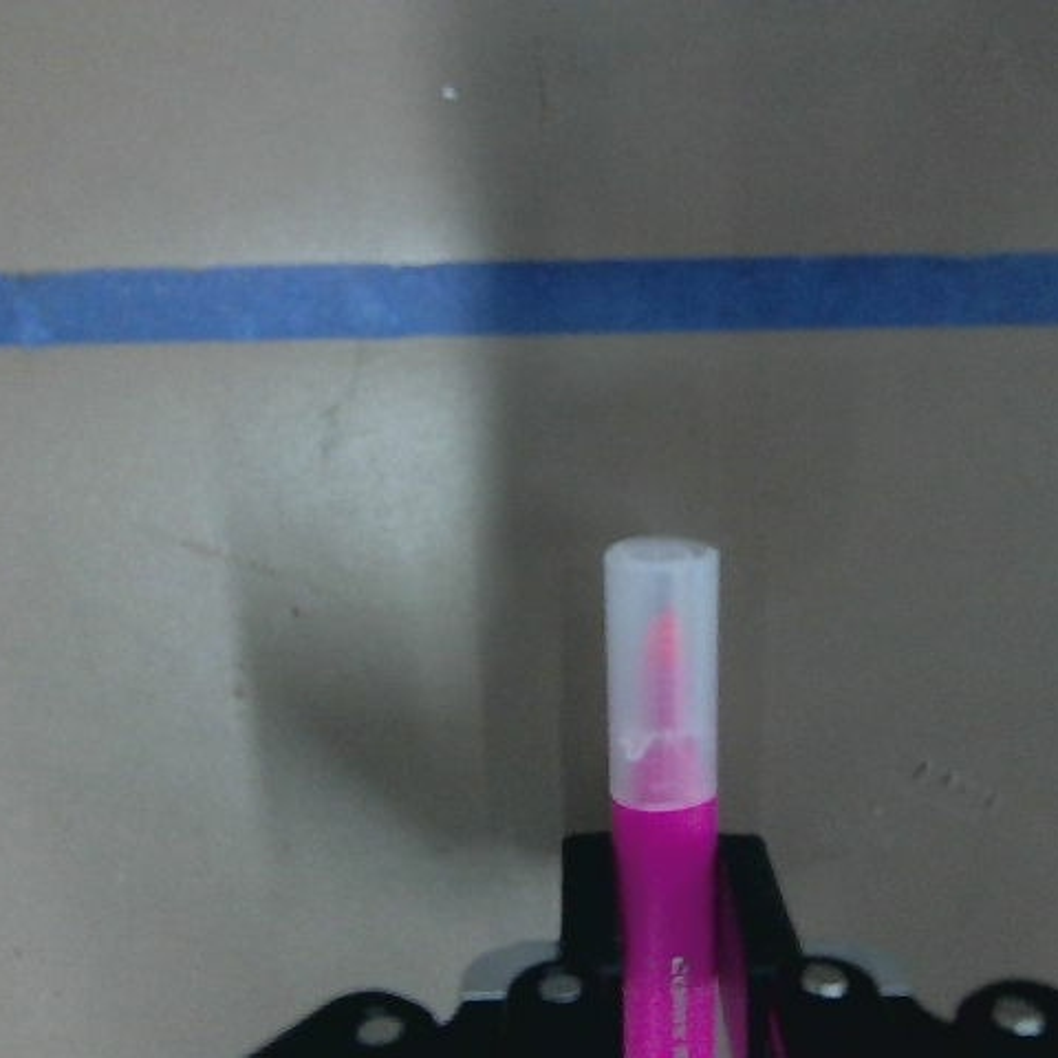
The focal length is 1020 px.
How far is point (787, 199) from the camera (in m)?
0.141
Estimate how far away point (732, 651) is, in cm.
15.5
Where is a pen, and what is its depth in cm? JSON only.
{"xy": [662, 583], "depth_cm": 13.2}
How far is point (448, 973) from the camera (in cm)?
16.5
